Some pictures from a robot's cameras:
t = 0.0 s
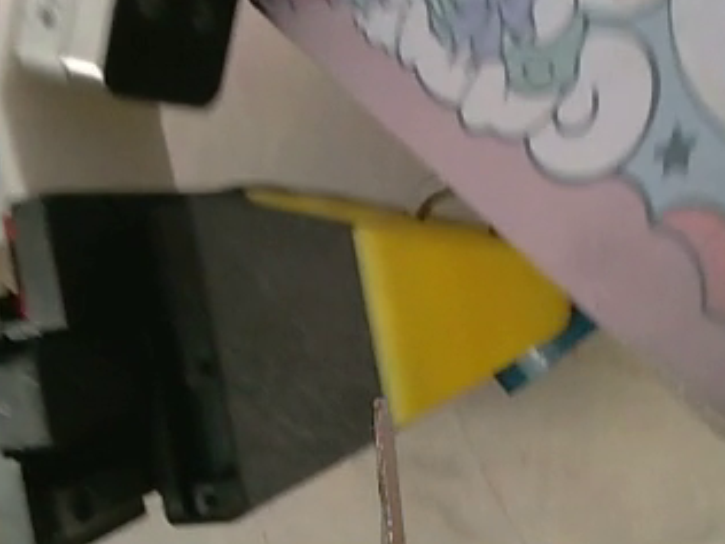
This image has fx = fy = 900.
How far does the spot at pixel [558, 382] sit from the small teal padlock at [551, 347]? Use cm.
Best guess: 5.3 cm.
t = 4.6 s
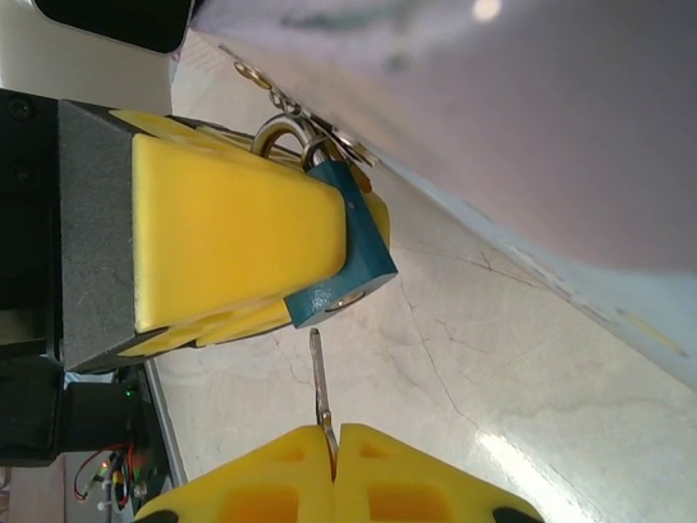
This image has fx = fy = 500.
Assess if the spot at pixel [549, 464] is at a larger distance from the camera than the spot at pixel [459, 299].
No.
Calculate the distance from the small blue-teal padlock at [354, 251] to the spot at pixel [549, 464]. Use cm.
About 10.2 cm.
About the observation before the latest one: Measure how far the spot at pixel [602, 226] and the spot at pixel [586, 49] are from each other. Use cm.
Roughly 2.5 cm.
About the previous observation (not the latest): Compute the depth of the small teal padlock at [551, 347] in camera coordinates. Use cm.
16.5 cm.
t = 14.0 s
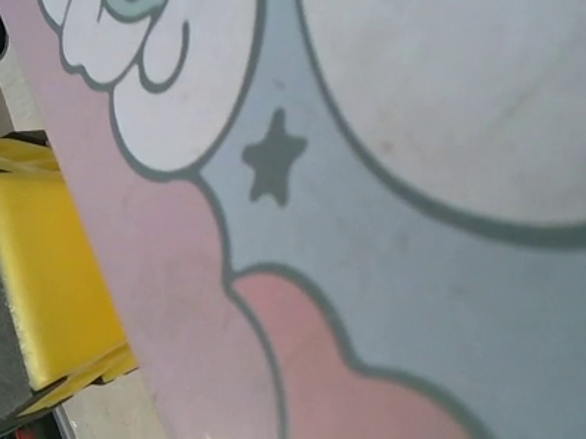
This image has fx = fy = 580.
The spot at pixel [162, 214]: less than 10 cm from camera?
Yes.
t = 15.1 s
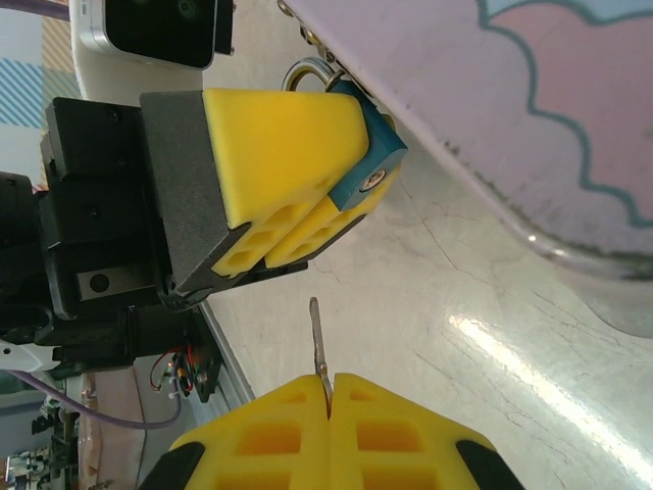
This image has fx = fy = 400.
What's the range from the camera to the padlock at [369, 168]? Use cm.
Its depth is about 10.0 cm.
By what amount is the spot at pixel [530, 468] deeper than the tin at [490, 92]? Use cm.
About 9.3 cm.
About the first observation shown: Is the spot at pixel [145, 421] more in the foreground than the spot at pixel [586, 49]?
No.
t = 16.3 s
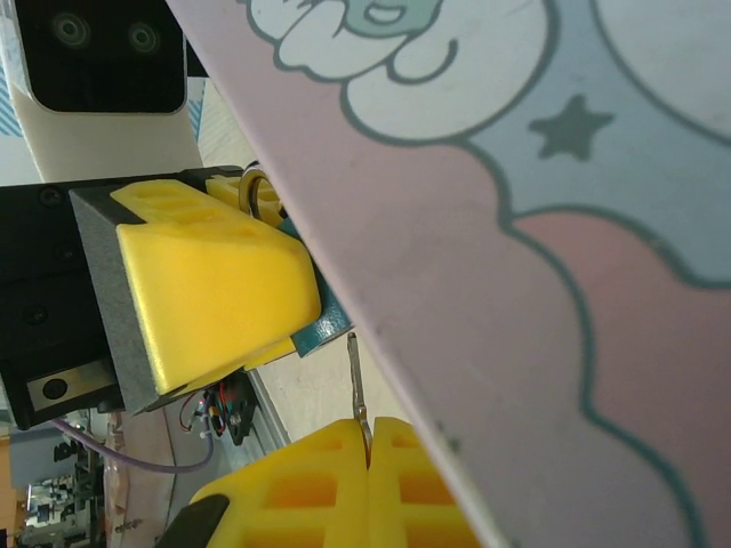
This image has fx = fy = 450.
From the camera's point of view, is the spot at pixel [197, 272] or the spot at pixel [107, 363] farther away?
Looks like the spot at pixel [107, 363].
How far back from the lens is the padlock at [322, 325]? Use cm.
It's roughly 9.0 cm from the lens.
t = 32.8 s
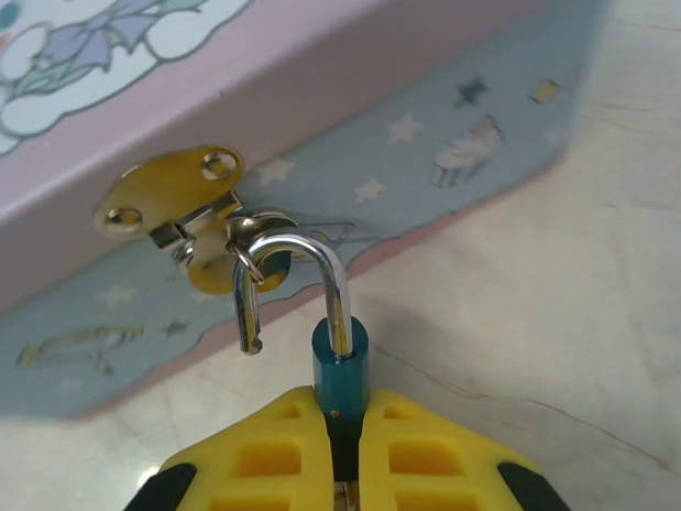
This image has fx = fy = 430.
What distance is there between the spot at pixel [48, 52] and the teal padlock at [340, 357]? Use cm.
About 6.8 cm.
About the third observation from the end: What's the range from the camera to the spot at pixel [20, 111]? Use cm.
56.5 cm.
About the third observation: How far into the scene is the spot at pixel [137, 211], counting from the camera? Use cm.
About 6.3 cm.
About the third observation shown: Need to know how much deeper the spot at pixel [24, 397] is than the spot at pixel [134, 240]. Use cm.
It's 2.6 cm farther away.
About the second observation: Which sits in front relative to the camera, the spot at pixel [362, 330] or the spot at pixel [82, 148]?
The spot at pixel [82, 148], by the look of it.
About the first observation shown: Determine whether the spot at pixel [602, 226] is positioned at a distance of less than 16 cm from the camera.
Yes.
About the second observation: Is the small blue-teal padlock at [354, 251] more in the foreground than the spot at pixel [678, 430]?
Yes.
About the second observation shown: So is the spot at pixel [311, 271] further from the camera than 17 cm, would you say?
No.
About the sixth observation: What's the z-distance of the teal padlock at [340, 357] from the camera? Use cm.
Approximately 7.8 cm.
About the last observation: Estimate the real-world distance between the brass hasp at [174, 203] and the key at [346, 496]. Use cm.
It's about 6.3 cm.
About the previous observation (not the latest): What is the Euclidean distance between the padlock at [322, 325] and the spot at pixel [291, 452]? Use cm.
About 2.5 cm apart.
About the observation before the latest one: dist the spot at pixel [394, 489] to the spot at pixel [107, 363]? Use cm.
Approximately 11.1 cm.
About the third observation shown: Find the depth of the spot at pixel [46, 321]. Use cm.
I'd estimate 8.5 cm.
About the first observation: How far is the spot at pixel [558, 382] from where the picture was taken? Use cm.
It's 21.5 cm away.
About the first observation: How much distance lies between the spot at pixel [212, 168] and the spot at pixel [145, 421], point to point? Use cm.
About 22.2 cm, straight-line.
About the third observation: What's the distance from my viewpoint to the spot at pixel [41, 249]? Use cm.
It's roughly 8.5 cm from the lens.
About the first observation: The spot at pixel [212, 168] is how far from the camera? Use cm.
It's roughly 38.4 cm from the lens.
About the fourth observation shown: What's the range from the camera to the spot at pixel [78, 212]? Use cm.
Depth: 12.2 cm.
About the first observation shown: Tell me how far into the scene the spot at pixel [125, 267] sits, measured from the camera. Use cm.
17.1 cm, roughly.
